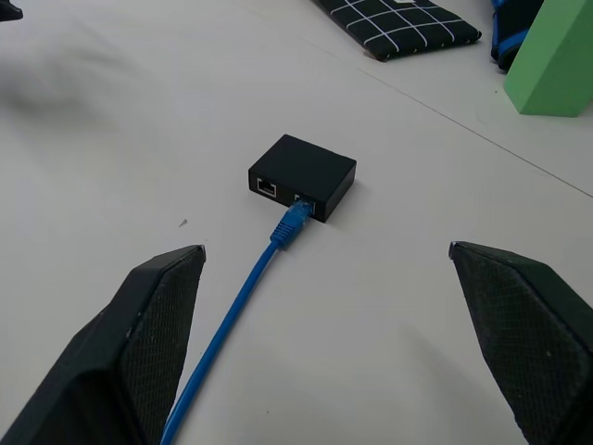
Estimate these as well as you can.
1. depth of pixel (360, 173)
Its depth is about 24.8 centimetres.
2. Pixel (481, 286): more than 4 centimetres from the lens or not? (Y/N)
Y
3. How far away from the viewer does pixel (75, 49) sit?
It's about 35.1 centimetres away.
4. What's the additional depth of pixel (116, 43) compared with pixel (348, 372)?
by 20.6 centimetres
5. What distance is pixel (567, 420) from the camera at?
That's 6.1 centimetres.
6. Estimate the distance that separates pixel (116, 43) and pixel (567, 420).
Estimated: 43.3 centimetres.
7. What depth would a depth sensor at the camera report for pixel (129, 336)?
I'd estimate 6.0 centimetres.
